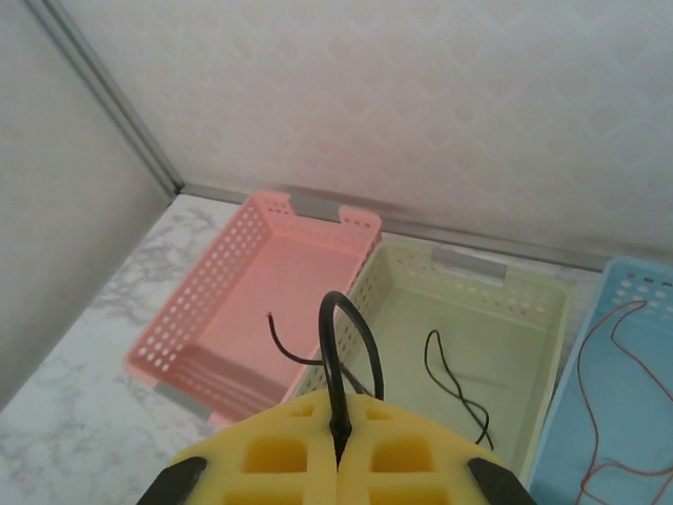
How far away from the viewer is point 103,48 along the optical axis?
59.8 centimetres

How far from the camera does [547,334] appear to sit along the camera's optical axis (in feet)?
1.489

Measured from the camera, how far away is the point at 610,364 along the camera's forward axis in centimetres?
42.6

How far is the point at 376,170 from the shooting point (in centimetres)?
56.3

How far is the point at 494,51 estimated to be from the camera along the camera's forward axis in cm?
36.8

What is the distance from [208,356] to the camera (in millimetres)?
544

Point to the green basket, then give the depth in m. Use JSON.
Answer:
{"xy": [515, 358], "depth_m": 0.451}

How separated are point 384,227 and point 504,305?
0.223 m

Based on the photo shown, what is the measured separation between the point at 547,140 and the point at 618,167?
7.5 centimetres

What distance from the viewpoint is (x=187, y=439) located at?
49.1 centimetres

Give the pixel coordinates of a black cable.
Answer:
(328,358)

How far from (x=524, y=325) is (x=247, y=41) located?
17.84 inches

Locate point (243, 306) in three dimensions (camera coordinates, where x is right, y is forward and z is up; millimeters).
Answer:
(-130, 579, -71)

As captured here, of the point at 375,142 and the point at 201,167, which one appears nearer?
the point at 375,142

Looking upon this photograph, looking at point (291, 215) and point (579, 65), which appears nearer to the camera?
point (579, 65)

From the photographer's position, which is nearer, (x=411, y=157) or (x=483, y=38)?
(x=483, y=38)

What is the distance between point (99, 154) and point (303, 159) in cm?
36.0

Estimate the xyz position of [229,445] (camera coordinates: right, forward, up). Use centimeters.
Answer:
(-1.8, 6.8, -3.1)

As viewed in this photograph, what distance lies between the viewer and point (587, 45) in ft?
1.103
